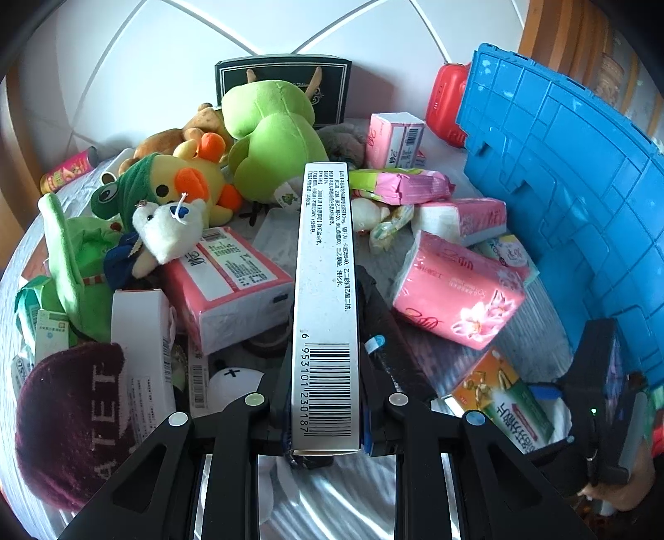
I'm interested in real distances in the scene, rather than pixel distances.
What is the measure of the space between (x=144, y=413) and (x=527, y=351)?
0.391 metres

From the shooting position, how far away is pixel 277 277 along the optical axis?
195 millimetres

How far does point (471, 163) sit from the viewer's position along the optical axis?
437 mm

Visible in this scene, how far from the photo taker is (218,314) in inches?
6.15

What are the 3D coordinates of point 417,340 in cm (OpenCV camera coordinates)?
(9.2, 5.8, 24.6)

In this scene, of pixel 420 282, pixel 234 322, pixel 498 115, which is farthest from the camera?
pixel 498 115

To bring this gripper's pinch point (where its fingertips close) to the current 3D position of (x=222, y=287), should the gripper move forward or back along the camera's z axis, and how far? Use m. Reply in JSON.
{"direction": "forward", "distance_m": 0.036}

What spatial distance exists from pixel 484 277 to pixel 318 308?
0.157 m

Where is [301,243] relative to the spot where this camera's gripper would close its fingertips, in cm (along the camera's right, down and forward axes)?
(-1.1, -5.2, -2.2)

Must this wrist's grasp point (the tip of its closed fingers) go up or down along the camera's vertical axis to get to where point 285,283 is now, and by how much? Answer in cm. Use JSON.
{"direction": "up", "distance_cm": 3.5}

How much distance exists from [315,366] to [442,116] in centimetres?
69.3

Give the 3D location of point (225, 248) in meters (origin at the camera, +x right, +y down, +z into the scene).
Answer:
(-0.087, -0.030, 0.204)

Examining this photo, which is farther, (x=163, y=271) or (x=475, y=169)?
(x=475, y=169)

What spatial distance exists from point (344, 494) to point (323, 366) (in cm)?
16.2

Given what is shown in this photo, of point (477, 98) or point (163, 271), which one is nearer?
point (163, 271)

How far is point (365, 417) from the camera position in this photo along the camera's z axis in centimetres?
7.6

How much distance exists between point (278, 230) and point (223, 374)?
16.8cm

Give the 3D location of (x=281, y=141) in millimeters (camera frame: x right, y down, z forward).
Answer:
(-55, -171, 270)

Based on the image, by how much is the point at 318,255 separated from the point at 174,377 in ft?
0.463

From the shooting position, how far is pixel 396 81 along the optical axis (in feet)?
1.754

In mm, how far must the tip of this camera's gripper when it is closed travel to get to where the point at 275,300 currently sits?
81

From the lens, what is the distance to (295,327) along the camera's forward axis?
9.1 cm

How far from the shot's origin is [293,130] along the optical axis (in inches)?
10.71

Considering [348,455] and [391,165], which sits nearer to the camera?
[348,455]

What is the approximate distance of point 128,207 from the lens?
0.178 m

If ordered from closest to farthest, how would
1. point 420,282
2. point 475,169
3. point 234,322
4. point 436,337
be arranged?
point 234,322, point 420,282, point 436,337, point 475,169

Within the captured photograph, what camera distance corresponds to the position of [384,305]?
234 millimetres
